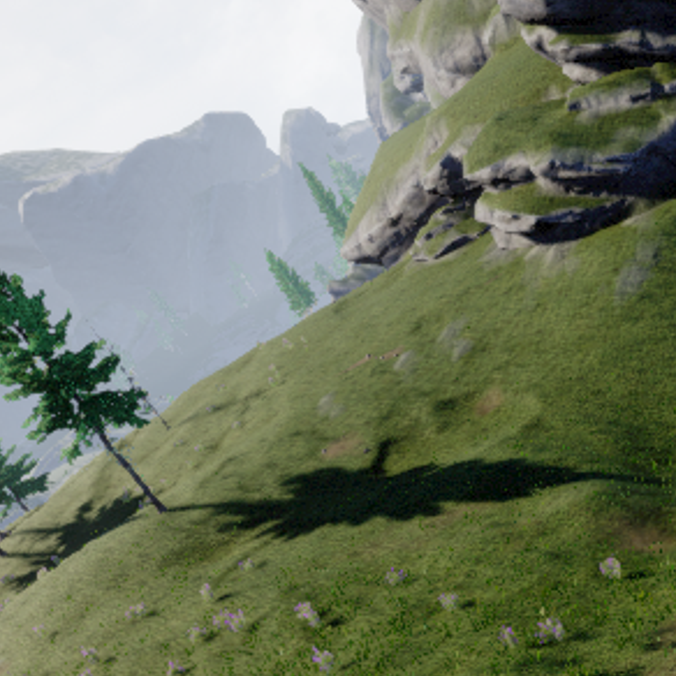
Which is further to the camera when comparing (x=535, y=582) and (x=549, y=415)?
(x=549, y=415)

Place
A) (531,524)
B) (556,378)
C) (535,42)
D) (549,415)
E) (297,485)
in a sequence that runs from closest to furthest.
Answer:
1. (531,524)
2. (549,415)
3. (556,378)
4. (297,485)
5. (535,42)

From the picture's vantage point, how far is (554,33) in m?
42.6

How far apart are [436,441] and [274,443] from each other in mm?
9643

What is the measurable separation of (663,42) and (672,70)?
4.78ft

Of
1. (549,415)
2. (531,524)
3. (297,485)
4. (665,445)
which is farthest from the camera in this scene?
(297,485)

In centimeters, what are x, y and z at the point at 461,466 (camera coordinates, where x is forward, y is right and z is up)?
(2874, 495, -515)

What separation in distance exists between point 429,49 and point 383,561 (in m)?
56.0

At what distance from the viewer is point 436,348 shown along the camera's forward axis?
39474mm

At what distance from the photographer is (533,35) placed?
143 feet

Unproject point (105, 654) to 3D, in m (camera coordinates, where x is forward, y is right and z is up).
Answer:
(26.54, -7.71, -10.91)

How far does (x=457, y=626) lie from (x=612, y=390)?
1546cm

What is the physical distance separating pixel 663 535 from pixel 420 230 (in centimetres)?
3744

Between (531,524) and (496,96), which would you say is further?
(496,96)

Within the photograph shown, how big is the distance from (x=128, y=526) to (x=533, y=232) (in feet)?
84.2

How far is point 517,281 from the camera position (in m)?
39.9

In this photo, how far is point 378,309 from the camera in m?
48.8

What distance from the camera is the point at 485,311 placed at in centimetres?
3969

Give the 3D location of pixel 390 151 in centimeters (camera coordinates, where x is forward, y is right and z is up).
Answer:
(6446, 485, 1528)

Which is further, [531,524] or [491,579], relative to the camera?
[531,524]

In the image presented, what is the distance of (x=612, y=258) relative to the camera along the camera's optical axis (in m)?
35.4

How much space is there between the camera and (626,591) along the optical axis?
16.9m

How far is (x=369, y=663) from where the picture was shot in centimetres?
1767
